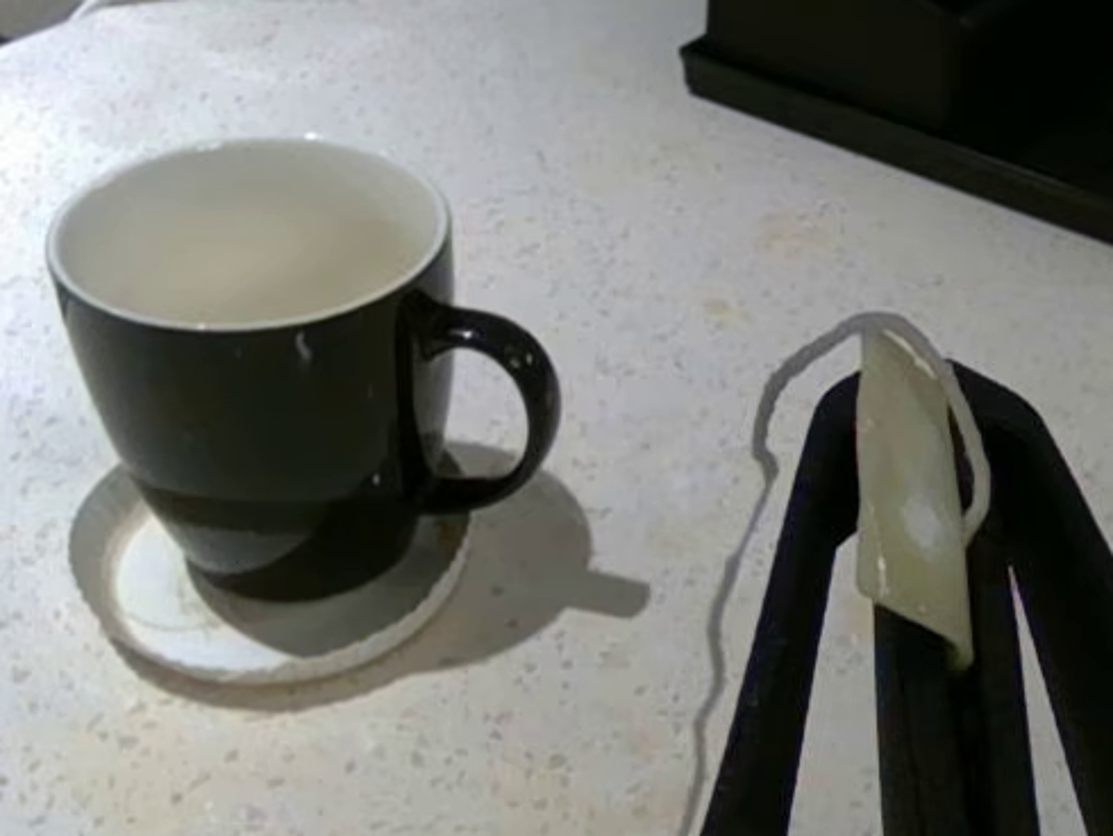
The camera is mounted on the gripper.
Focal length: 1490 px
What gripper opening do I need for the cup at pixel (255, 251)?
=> 92 millimeters.
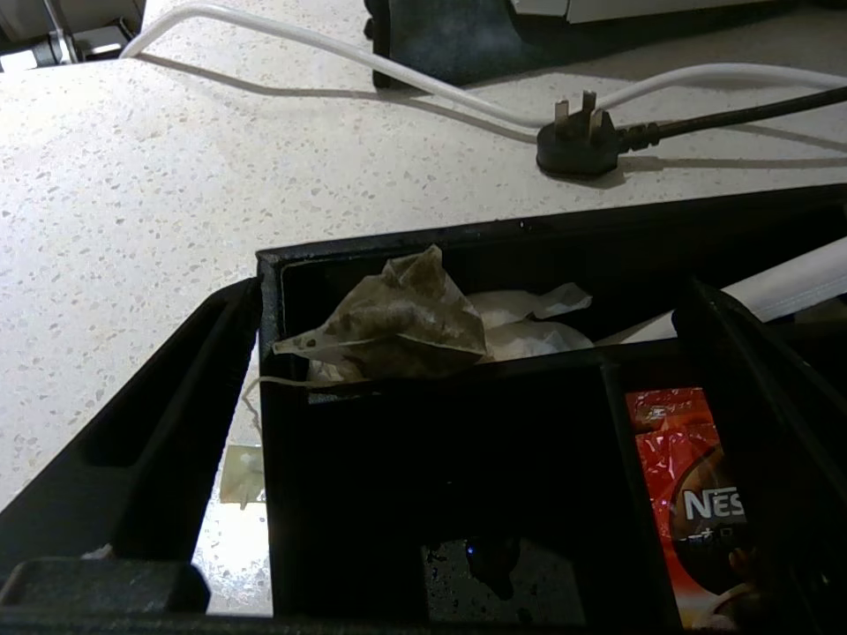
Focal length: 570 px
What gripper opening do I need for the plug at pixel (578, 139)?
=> 38 millimeters.
